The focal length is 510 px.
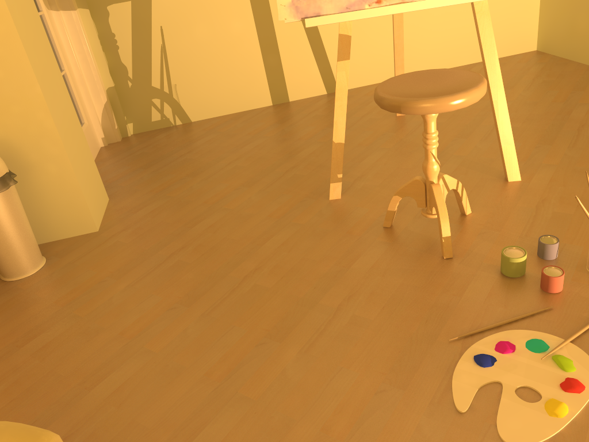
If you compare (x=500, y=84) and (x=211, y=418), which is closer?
(x=211, y=418)

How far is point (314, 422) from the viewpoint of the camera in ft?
4.05

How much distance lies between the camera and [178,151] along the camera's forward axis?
3.08 meters

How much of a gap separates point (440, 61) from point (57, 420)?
10.9ft

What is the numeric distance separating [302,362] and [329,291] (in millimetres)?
315

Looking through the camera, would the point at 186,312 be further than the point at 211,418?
Yes

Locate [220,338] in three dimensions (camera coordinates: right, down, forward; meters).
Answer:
(-0.23, 0.36, 1.55)

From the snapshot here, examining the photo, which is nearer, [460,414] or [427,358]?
[460,414]

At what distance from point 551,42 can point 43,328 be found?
3.61 m

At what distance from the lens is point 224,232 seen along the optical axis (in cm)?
212

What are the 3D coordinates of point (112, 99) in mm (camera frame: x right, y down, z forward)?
(-1207, -802, 3381)

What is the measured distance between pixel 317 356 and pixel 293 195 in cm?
102

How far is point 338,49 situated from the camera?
2007mm

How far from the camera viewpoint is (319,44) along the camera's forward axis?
11.4 ft

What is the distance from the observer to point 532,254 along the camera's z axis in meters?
1.67

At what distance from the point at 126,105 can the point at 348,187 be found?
1896 millimetres

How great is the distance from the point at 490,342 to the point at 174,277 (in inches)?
43.5

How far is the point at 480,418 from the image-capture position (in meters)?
1.17

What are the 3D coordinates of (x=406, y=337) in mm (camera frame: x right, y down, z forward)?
(314, 327, 1431)

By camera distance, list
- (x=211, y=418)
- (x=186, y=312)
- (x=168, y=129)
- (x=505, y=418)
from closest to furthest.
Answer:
(x=505, y=418)
(x=211, y=418)
(x=186, y=312)
(x=168, y=129)

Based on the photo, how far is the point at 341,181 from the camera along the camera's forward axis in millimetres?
2191

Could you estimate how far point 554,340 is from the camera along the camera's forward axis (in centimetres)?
133

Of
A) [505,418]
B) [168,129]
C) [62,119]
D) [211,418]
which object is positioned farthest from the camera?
[168,129]
